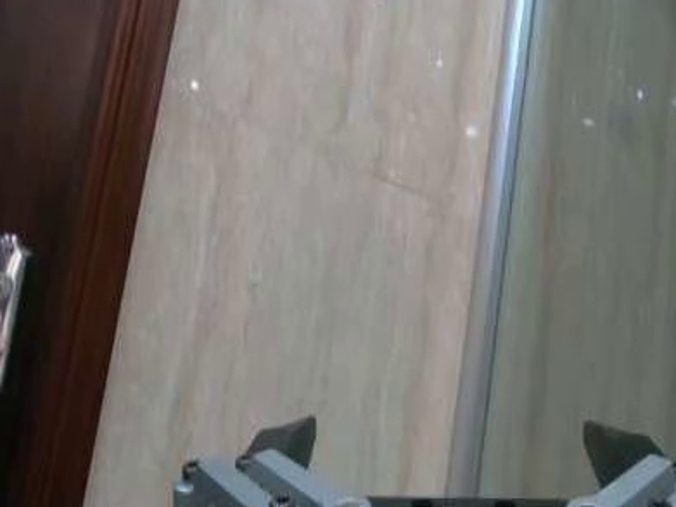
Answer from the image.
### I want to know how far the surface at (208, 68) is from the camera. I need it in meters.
0.732

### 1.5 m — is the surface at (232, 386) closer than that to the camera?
Yes

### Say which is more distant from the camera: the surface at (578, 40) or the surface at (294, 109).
surface at (578, 40)

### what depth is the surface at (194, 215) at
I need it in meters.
0.723

